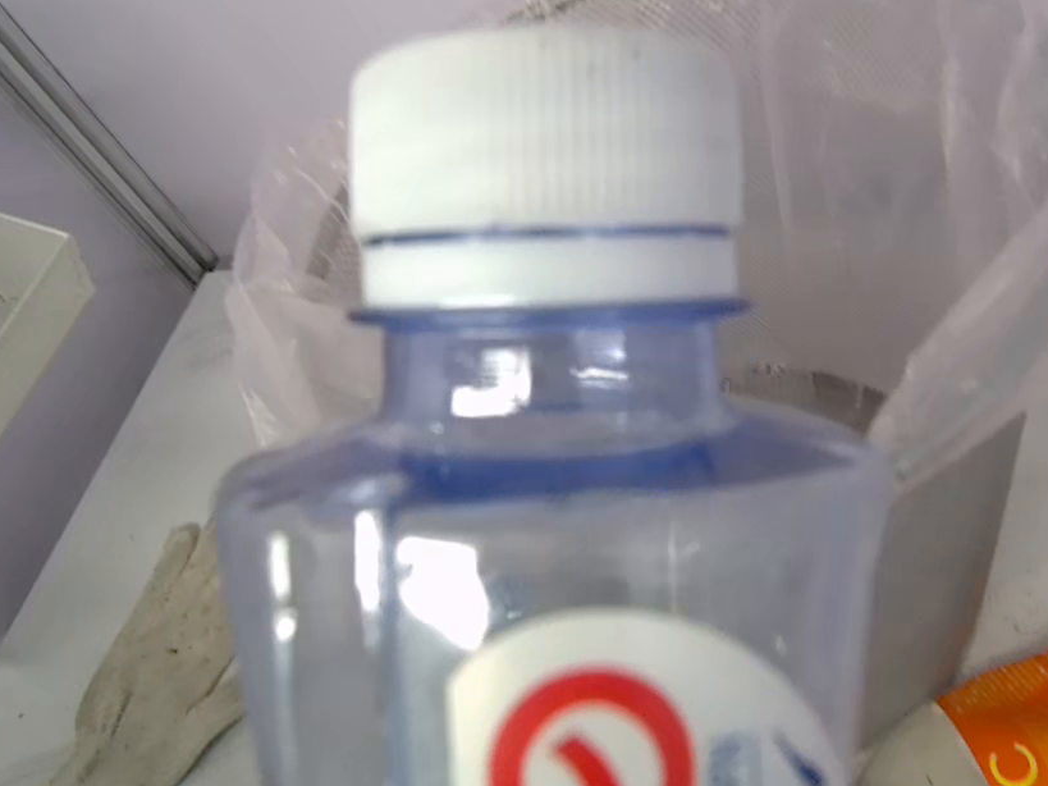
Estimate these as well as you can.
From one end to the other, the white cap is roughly 3.1 cm.
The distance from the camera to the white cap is 6.3 cm.
